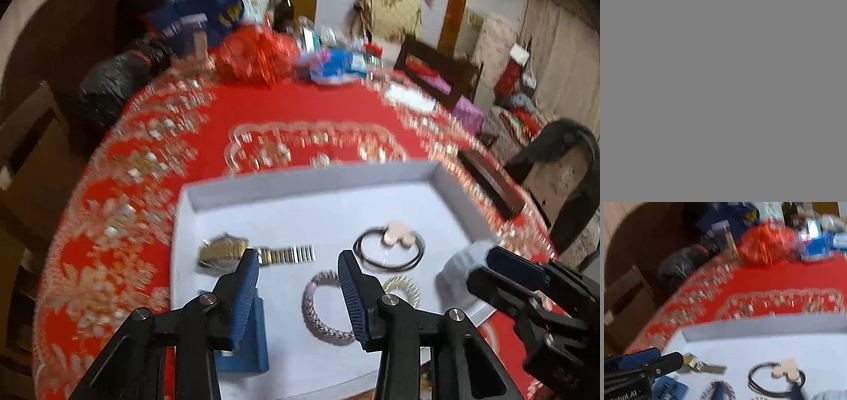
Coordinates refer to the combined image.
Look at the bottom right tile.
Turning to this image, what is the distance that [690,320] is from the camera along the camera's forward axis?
0.442m

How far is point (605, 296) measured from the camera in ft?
2.389

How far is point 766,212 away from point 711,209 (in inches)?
15.51

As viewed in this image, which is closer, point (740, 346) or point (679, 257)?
point (740, 346)

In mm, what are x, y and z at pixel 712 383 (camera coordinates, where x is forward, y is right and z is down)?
(239, -22, 118)

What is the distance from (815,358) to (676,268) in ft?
2.587

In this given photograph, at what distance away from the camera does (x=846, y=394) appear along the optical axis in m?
0.115

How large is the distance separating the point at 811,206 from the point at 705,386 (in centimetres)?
264.5

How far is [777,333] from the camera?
0.282 metres

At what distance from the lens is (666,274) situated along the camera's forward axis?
854 mm

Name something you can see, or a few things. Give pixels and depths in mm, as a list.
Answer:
- red patterned cloth (798, 275): 459 mm

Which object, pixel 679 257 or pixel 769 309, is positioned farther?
pixel 679 257

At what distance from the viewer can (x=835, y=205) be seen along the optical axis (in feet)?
6.262

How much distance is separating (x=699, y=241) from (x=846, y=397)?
131.3 centimetres

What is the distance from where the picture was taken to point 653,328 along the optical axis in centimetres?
48.7

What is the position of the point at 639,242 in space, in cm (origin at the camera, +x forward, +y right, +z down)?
(103.4, -56.8, -40.7)

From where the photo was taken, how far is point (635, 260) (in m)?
1.012

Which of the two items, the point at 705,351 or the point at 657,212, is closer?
the point at 705,351
